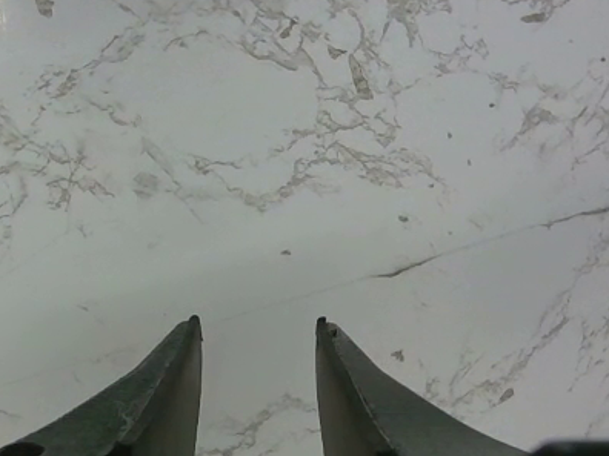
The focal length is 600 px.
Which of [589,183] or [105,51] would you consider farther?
[589,183]

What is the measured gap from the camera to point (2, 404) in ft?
0.898

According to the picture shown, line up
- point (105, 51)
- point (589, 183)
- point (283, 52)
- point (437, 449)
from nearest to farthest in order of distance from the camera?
point (437, 449), point (105, 51), point (283, 52), point (589, 183)

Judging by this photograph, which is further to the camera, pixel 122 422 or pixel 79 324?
pixel 79 324

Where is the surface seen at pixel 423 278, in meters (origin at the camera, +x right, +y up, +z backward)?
(0.073, -0.032, -0.378)

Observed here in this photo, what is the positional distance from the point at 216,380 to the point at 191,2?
0.196 metres

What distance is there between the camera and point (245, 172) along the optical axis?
31.8cm

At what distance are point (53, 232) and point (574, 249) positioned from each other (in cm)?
34.7

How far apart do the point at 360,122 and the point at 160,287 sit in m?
0.146

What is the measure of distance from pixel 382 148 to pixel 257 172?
7.9 centimetres

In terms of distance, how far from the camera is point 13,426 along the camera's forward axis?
27.7cm

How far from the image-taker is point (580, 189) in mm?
433

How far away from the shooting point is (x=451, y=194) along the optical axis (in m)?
0.381

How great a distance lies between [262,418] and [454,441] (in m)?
0.275

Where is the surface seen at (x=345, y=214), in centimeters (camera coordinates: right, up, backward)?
(2.3, 0.8, -34.8)

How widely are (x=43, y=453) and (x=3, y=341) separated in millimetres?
233

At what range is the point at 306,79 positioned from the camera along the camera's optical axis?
330 millimetres

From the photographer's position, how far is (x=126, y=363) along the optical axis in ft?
0.980

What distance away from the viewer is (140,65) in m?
0.289

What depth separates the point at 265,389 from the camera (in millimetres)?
336

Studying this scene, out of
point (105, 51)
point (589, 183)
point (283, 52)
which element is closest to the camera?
point (105, 51)

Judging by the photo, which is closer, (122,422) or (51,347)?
(122,422)

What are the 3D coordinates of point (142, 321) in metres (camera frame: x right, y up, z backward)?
(-0.083, -0.048, -0.301)
